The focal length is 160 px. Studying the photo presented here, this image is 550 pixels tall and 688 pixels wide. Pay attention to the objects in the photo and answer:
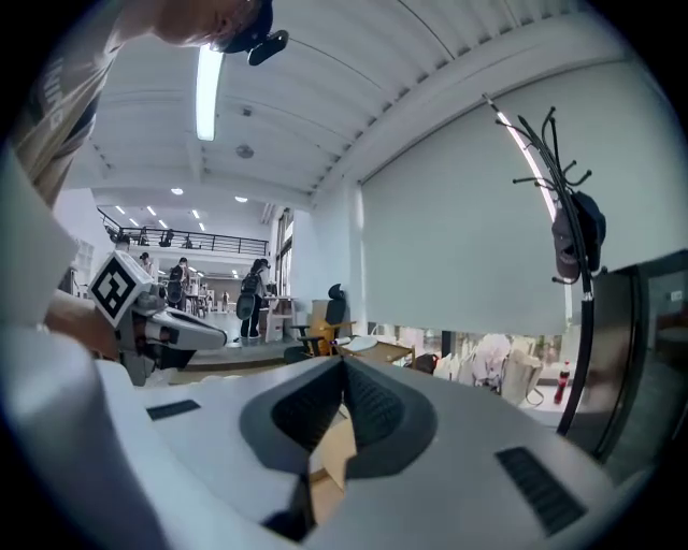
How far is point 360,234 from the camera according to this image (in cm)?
199.9

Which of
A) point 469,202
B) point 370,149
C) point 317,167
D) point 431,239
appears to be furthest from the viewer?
point 317,167

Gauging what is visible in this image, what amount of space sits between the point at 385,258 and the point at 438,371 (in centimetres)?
114.8

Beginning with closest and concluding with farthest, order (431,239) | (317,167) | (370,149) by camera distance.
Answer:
1. (431,239)
2. (370,149)
3. (317,167)

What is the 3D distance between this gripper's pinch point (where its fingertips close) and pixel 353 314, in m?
1.716

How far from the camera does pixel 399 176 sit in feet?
5.106

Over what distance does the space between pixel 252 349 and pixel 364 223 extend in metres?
2.427

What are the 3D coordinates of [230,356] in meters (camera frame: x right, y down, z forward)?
(-1.633, 1.125, 1.848)

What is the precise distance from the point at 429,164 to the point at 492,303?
1312mm

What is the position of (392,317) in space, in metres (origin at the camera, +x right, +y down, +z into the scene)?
(0.457, 0.410, 1.542)

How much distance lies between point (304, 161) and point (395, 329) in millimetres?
2696

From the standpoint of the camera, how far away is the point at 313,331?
185.5cm

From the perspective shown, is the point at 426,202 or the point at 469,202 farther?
the point at 426,202

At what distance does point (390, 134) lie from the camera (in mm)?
1370

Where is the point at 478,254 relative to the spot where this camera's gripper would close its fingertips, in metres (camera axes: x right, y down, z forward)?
(0.930, -0.208, 0.834)

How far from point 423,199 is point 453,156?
1.565 ft

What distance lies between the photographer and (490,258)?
0.873 metres

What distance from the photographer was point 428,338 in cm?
160.7

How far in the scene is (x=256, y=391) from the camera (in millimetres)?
63

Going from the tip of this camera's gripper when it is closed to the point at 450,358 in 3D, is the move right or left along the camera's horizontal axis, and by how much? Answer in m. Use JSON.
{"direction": "right", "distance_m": 0.772}

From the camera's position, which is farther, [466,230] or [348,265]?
[348,265]

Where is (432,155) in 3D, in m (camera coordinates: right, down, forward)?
(0.814, -1.150, 1.215)

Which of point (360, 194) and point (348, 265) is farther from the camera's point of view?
point (360, 194)

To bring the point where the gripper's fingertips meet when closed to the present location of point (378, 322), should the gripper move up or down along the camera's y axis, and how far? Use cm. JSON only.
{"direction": "down", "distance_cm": 45.0}

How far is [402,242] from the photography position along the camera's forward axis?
4.948 ft

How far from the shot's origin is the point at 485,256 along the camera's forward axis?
2.964ft

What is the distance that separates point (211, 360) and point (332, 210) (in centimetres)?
275.5
